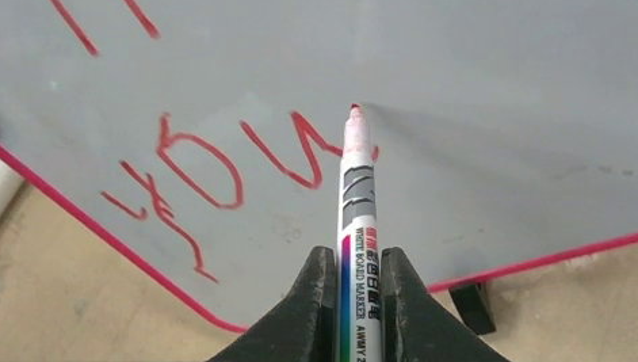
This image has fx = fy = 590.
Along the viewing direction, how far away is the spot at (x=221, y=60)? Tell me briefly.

Depth: 205 millimeters.

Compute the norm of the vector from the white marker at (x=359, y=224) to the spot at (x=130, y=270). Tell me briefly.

Looks like 320 millimeters.

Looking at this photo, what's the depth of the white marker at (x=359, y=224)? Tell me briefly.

The camera is 144 millimeters from the white marker at (x=359, y=224).

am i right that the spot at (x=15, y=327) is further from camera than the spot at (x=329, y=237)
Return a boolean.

True

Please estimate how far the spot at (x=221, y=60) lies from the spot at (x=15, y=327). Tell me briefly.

I'd say 363 millimeters.

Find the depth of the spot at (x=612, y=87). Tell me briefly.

It's roughly 195 millimeters from the lens.

